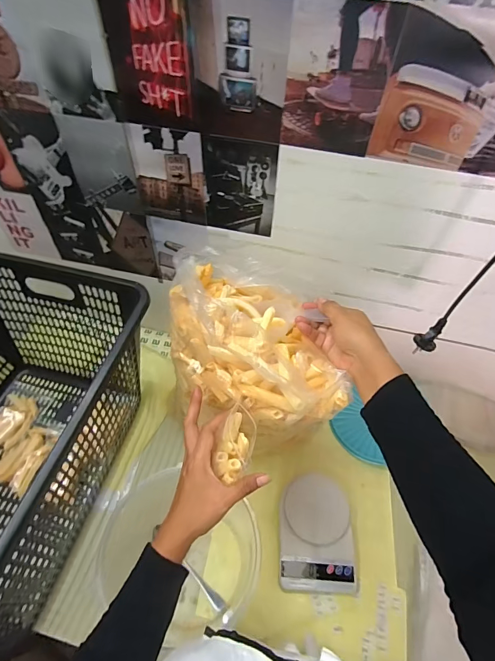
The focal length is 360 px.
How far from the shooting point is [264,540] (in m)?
0.64

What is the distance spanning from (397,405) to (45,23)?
63.7 cm

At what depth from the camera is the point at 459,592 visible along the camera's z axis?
328 millimetres

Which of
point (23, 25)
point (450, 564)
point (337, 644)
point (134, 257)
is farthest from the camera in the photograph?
point (134, 257)

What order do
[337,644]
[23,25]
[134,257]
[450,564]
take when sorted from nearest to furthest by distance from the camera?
1. [450,564]
2. [23,25]
3. [337,644]
4. [134,257]

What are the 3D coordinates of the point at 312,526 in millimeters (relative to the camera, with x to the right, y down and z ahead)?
(117, 349, 636)

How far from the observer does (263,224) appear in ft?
2.01

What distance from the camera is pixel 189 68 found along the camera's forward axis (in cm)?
45.7

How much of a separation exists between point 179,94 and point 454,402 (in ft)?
2.52

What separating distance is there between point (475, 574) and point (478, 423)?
1.680 feet

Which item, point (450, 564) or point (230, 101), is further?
point (230, 101)

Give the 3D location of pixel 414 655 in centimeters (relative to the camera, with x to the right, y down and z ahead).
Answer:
(25.5, 49.6, 54.6)

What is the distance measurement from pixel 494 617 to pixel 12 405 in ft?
2.85

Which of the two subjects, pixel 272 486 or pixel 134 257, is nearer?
pixel 272 486

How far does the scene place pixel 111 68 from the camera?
0.48m

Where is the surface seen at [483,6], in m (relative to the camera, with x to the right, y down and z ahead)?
(0.228, -0.314, 0.346)

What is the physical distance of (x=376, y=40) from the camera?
388 millimetres

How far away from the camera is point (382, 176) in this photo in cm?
50.2

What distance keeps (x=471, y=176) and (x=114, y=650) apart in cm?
67.1

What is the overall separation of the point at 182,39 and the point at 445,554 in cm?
63.8

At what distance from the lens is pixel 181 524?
0.39 m

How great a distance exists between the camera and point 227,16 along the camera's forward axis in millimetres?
406

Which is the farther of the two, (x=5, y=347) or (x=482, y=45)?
(x=5, y=347)
